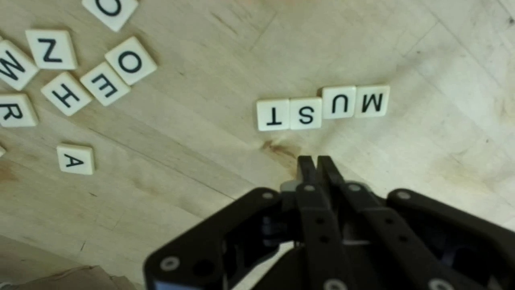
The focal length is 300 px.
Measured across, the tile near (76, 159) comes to 0.8in.
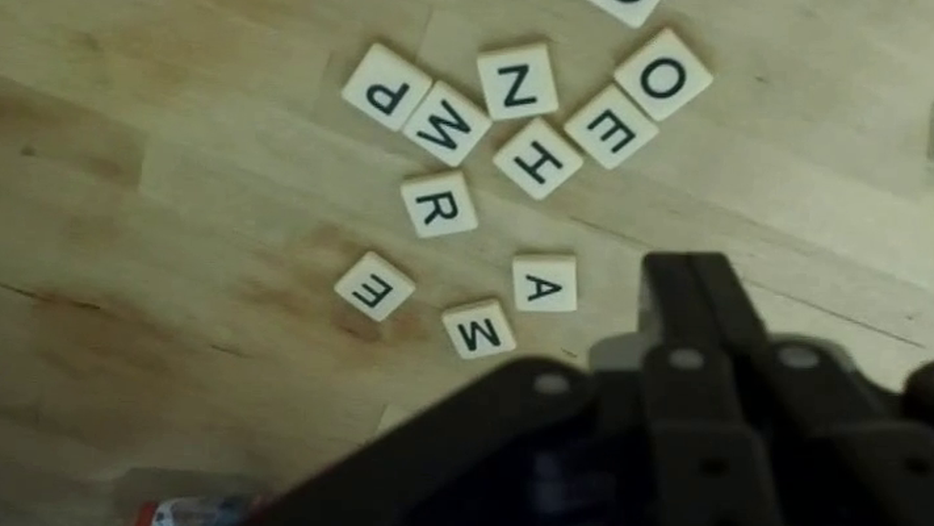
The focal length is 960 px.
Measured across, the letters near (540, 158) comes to 0.8in.
